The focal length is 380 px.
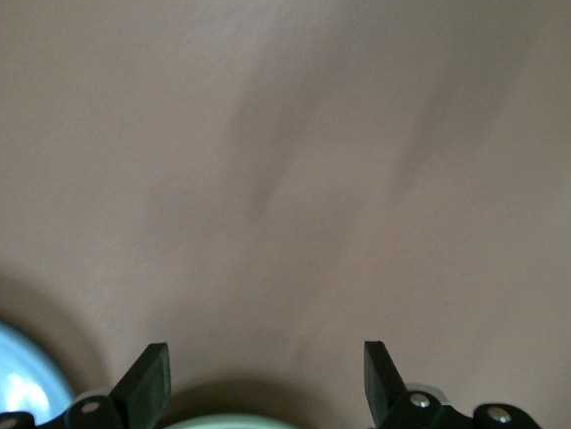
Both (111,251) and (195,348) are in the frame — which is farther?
(195,348)

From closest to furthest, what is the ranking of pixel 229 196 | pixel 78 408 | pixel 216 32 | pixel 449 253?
pixel 78 408 → pixel 216 32 → pixel 229 196 → pixel 449 253

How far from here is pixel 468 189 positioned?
0.832 feet

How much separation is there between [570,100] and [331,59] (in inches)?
6.36

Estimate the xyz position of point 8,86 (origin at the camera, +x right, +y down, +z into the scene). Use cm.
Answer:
(-15.5, -7.1, 21.4)

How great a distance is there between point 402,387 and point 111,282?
199mm

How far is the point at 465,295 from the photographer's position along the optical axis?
0.274 metres

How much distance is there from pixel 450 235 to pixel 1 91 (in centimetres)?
28.9

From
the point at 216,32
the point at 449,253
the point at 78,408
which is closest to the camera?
the point at 78,408

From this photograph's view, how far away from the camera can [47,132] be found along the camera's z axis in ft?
0.728

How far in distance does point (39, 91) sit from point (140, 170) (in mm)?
69

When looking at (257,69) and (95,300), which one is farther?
(95,300)

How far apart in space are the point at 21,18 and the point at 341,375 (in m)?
0.299

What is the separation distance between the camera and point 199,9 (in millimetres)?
213

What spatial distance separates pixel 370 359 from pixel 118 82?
0.646 feet

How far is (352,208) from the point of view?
0.820ft

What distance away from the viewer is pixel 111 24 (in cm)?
21.1

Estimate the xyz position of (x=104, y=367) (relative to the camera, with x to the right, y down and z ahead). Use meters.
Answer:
(-0.123, 0.104, 0.261)

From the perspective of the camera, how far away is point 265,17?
21.7 cm

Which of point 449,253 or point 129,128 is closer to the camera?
point 129,128

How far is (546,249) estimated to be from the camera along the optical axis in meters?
0.270

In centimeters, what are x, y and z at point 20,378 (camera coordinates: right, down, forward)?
(-17.3, 10.7, 25.2)

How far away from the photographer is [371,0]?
219mm
